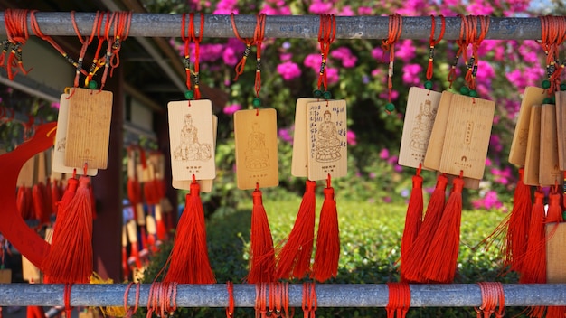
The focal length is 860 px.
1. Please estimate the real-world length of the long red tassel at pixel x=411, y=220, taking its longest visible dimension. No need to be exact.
143 mm
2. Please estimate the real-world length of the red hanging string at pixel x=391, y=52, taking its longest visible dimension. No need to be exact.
119 mm
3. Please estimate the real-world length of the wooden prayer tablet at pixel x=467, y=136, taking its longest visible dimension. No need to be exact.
94 mm
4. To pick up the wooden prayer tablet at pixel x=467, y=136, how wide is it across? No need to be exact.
52 mm
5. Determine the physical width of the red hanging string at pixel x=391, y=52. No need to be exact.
16 mm
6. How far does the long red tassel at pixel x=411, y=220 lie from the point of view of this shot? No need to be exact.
1067 mm
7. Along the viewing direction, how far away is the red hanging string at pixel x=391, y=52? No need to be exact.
1033 mm
